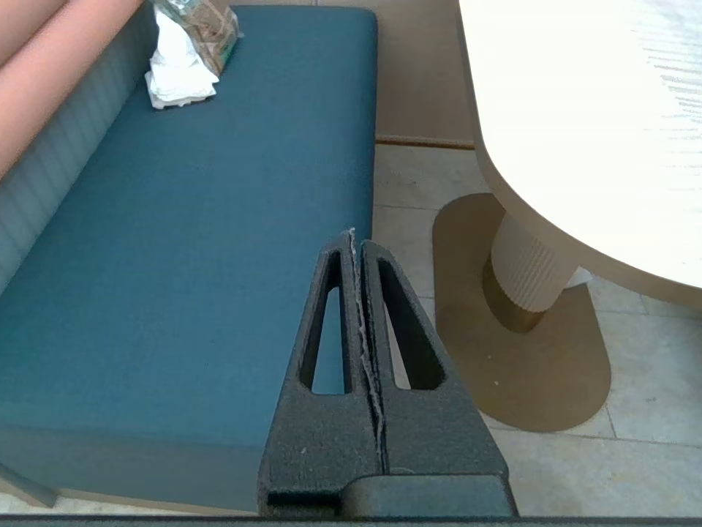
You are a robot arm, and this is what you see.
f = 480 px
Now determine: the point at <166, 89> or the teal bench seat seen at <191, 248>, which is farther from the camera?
My answer is the point at <166, 89>.
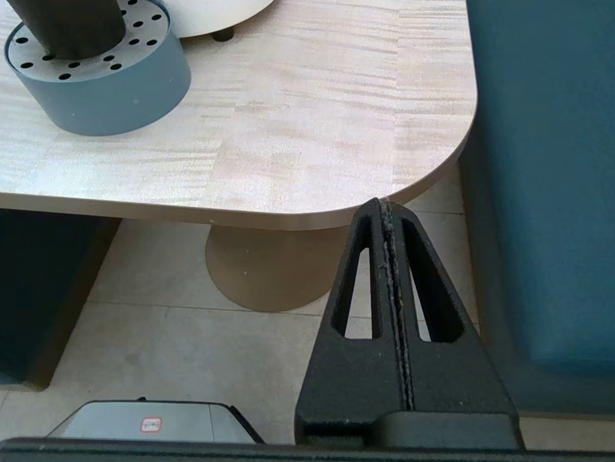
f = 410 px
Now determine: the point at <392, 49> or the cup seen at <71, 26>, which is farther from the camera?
My answer is the point at <392, 49>.
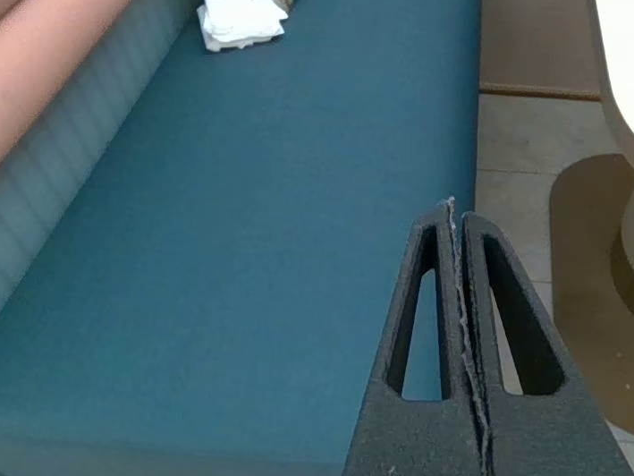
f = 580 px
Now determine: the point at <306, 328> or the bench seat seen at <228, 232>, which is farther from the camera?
My answer is the bench seat seen at <228, 232>.
